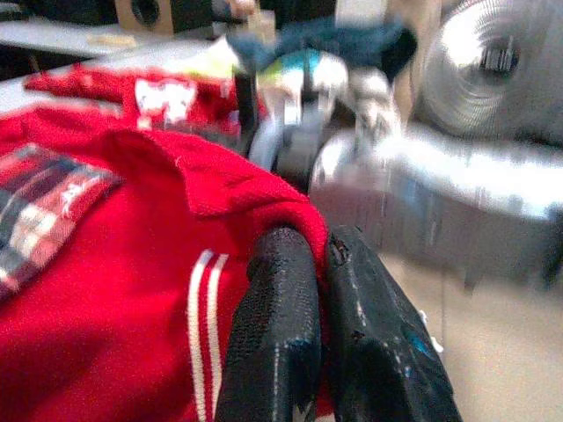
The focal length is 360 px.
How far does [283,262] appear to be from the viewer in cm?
7.1

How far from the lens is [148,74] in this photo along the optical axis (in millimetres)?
571

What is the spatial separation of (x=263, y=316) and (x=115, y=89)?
24.10 inches

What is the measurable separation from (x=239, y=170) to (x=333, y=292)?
0.05 metres

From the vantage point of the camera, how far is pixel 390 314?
62mm

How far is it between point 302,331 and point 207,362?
0.06 meters

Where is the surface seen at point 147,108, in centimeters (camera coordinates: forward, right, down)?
(48.5, -18.7, -14.0)

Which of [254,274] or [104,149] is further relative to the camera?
[104,149]

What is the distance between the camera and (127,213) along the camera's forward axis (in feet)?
0.59

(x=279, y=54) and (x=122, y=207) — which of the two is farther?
(x=279, y=54)

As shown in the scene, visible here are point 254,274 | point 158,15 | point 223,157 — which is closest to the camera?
point 254,274

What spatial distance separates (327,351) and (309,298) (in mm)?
10

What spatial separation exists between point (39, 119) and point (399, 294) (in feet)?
0.96

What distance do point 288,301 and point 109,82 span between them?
637 millimetres

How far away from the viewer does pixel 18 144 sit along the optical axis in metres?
0.25

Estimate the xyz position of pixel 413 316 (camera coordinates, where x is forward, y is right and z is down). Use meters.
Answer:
(0.063, 0.023, 0.019)

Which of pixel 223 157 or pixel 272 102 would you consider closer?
pixel 223 157

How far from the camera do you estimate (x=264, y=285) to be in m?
0.07

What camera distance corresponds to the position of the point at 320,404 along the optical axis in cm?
6.6

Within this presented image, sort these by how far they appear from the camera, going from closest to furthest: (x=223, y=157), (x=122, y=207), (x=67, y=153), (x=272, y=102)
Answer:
(x=223, y=157) → (x=122, y=207) → (x=67, y=153) → (x=272, y=102)

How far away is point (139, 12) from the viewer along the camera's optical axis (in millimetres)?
1084

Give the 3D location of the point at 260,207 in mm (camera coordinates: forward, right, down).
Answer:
(93, -6, -1)

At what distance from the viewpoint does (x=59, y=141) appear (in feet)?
0.78
